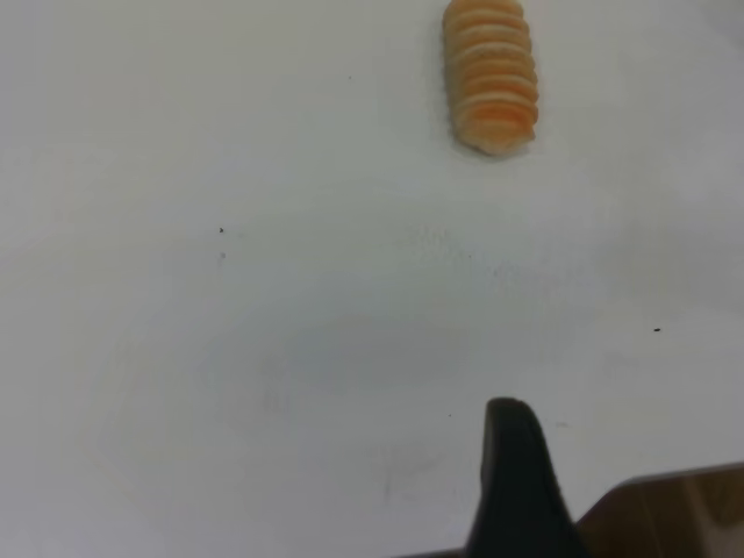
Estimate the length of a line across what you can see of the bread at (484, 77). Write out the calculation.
True span ≈ 6.9 cm
Opposite edges: (444, 80), (536, 75)
Apparent span = √((536 − 444)² + (80 − 75)²) = 92 px
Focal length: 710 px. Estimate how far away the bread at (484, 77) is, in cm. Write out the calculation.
Distance from the camera = focal length × true span / apparent span = 710 × 6.9 / 92 = 53.2 cm
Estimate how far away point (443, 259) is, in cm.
48.7
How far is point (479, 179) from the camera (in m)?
0.516
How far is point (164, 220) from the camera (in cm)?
50.7
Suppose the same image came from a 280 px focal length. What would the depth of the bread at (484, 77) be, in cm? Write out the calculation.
Distance from the camera = focal length × true span / apparent span = 280 × 6.9 / 92 = 21.0 cm
